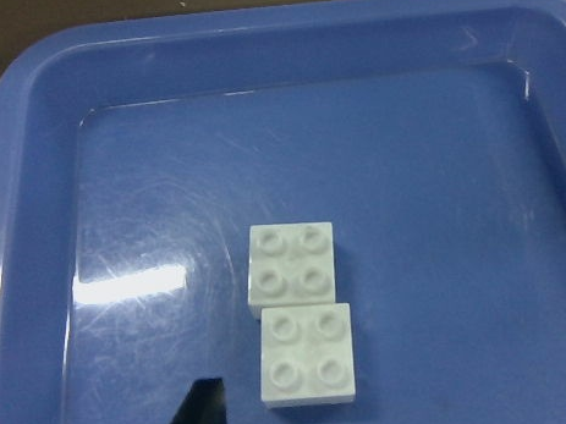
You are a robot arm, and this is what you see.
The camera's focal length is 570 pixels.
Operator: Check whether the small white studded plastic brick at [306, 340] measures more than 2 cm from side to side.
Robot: Yes.
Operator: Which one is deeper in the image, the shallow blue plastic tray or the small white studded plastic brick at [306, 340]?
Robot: The shallow blue plastic tray.
